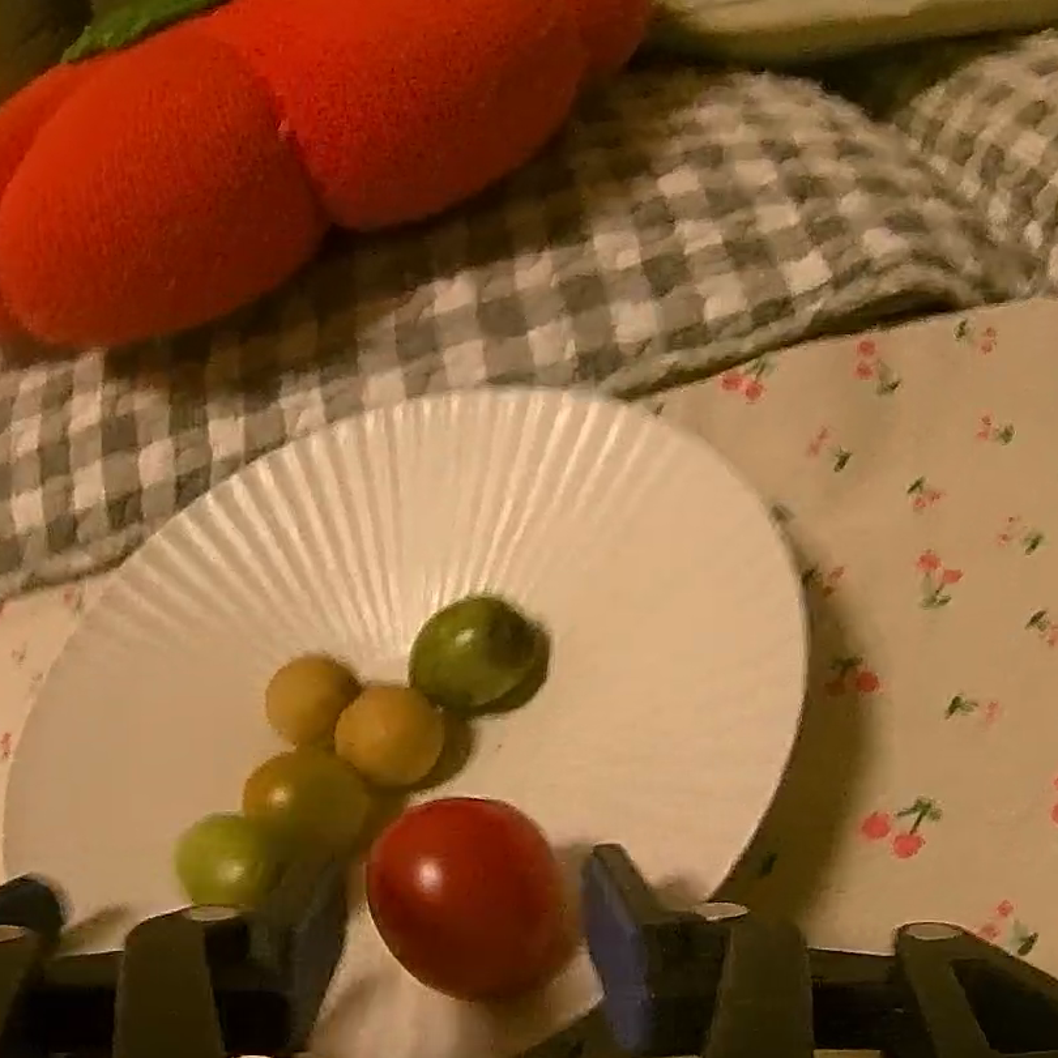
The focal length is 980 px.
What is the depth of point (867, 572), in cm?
25.2
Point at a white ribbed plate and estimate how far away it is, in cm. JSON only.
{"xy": [605, 520], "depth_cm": 26.0}
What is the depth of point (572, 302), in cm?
32.5
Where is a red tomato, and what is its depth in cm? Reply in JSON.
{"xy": [466, 886], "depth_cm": 14.3}
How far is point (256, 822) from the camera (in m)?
0.220
